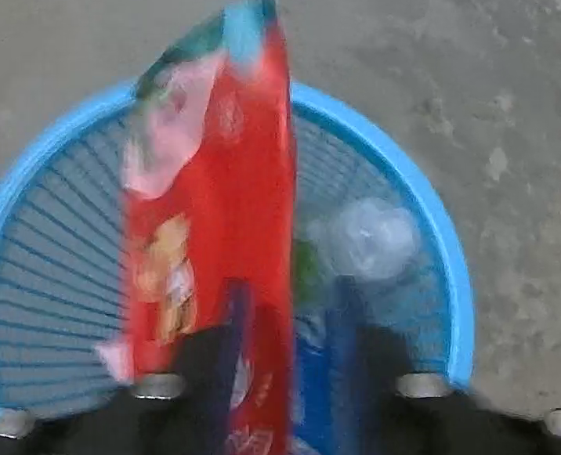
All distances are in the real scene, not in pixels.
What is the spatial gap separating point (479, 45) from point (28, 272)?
1.766 feet

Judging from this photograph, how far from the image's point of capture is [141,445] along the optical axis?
6.8 centimetres

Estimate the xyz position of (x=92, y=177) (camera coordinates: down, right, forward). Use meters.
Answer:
(-0.030, -0.120, 0.294)

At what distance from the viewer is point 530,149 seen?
0.496 meters

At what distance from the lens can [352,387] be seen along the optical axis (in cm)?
8.4

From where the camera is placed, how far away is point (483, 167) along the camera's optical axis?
488mm

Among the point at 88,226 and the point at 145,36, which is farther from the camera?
the point at 145,36

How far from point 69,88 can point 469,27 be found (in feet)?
1.604

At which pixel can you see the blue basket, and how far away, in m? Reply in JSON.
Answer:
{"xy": [23, 258], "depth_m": 0.265}

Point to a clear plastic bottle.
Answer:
(371, 239)

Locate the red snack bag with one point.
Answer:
(234, 258)

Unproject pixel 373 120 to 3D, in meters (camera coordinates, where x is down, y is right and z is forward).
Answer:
(-0.112, 0.098, 0.497)

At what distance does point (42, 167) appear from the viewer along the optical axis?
10.35 inches

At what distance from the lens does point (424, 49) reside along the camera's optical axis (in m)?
0.525

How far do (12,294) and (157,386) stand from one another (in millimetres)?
224

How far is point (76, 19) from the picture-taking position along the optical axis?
52.9 centimetres

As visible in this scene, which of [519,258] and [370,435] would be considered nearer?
[370,435]

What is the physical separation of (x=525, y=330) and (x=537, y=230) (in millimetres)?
108

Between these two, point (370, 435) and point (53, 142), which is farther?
point (53, 142)

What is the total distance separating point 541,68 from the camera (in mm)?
528
